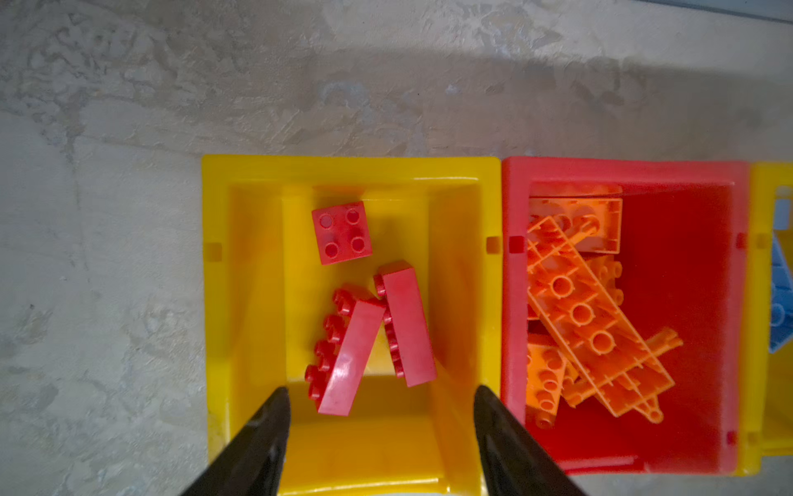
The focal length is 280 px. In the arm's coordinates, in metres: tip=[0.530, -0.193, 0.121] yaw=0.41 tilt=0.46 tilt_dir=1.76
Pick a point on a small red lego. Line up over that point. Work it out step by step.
Small red lego: at (343, 352)
Spot straight below the gripper: (366, 334)
Offset right in the picture ~ -0.014 m
Offset up in the picture ~ -0.009 m
Picture right, in the arm's axes = (cos(yaw), sin(yaw)) = (cos(0.41), sin(0.41)) = (0.917, 0.399)
Picture up, in the arm's axes = (-sin(yaw), cos(yaw)) = (-0.399, 0.917)
Move = offset right * picture right + offset up * picture up = -0.014 * (0.917, 0.399) + (-0.009) * (-0.399, 0.917) = (-0.009, -0.014) m
Goal = tip + move = (0.530, -0.193) + (-0.009, -0.014) = (0.521, -0.207) m
Distance to move = sqrt((-0.009)**2 + (-0.014)**2) = 0.017 m
Already lined up (within 0.02 m)? 0.017 < 0.02, so yes
